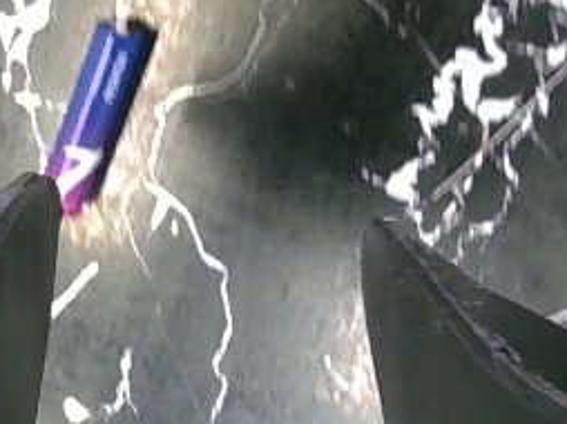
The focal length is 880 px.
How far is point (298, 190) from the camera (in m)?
0.183
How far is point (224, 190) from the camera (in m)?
0.187
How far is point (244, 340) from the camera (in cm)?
19.4
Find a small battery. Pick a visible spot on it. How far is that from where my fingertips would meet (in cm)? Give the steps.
Where the fingertips would meet: at (203, 246), depth ≈ 14.9 cm
Small battery: at (119, 54), depth ≈ 17.8 cm
Ahead = object depth - fingertip depth = 17.8 - 14.9 = 2.9 cm
Right of the fingertips ≈ -1.7 cm
Down from the fingertips ≈ -3.5 cm
Distance = √(ahead² + right² + down²) = √(2.9² + (-1.7)² + (-3.5)²) = 4.9 cm
